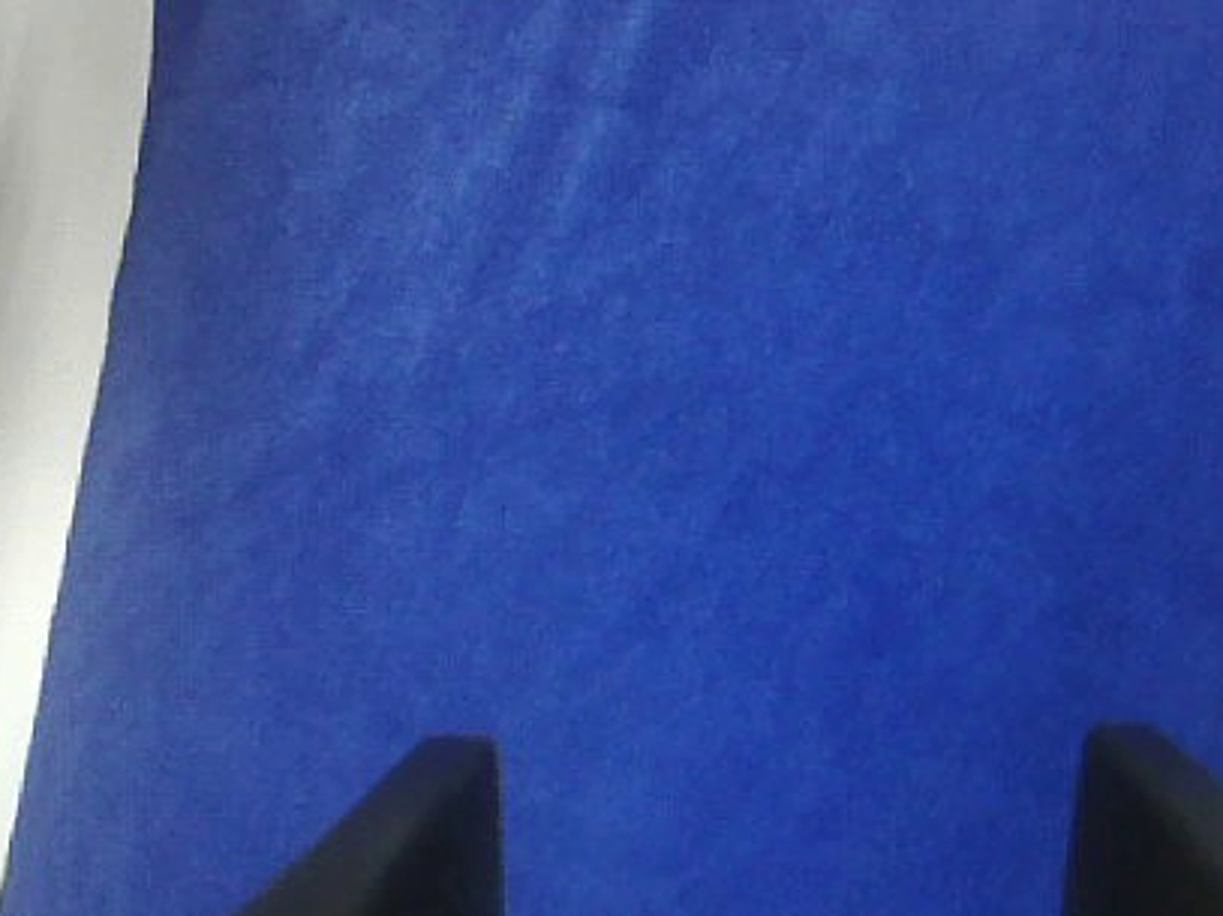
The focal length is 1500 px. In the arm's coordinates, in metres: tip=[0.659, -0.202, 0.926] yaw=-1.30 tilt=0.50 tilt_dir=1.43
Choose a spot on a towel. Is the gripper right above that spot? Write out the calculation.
Towel: pixel (809, 382)
Spot straight below the gripper: (1200, 469)
Error right in the image ≈ -0.084 m
Error up in the image ≈ 0.012 m
Image right, in the arm's axes = (cos(yaw), sin(yaw)) = (cos(-1.30), sin(-1.30)) = (0.267, -0.964)
Image up, in the arm's axes = (-sin(yaw), cos(yaw)) = (0.964, 0.267)
Move = error right * image right + error up * image up = -0.084 * (0.267, -0.964) + 0.012 * (0.964, 0.267) = (-0.011, 0.084) m
Target = tip + move = (0.659, -0.202) + (-0.011, 0.084) = (0.648, -0.118) m
Length of the move = sqrt((-0.011)^2 + 0.084^2) = 0.085 m
Lined up (within 0.02 m)? 0.085 >= 0.02, so no
